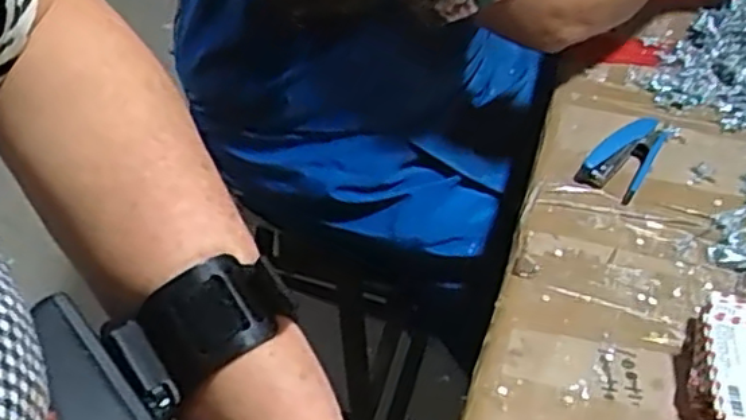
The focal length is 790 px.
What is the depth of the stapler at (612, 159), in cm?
72.2
